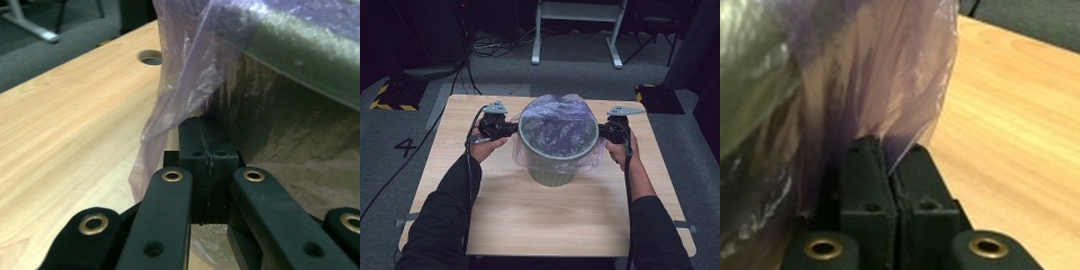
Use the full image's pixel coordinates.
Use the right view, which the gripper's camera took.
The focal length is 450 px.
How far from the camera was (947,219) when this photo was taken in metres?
0.077

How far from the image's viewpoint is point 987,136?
305 millimetres

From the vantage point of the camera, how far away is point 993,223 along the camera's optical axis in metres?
0.257

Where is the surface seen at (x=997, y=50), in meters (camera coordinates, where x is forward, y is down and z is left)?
(0.371, -0.066, -0.075)

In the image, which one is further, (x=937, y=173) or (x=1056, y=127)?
(x=1056, y=127)

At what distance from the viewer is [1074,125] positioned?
0.308 meters

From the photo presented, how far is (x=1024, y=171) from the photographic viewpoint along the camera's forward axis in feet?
0.926

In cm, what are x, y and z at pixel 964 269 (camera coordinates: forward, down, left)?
(6.7, 1.9, -0.9)

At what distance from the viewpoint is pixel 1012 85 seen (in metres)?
0.339

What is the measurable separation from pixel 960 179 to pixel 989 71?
0.355ft

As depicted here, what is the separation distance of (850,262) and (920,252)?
0.054ft

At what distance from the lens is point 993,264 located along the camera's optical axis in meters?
0.067

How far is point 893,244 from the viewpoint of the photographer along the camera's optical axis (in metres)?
0.078

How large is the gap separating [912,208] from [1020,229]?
18.9 centimetres

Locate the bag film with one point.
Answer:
(889, 46)

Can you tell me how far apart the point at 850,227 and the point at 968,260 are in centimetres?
2.0

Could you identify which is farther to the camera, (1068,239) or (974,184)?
(974,184)
